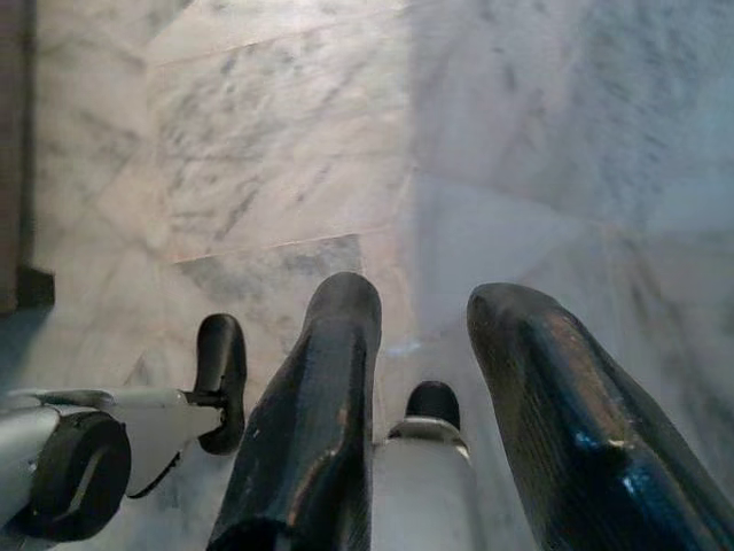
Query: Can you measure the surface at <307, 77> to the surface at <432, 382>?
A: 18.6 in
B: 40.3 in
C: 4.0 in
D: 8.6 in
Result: A
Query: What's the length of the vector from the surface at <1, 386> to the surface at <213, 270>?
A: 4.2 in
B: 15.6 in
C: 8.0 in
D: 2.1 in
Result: B
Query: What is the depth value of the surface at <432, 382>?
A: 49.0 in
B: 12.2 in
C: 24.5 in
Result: C
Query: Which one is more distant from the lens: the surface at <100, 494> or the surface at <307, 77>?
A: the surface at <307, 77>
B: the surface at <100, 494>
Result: A
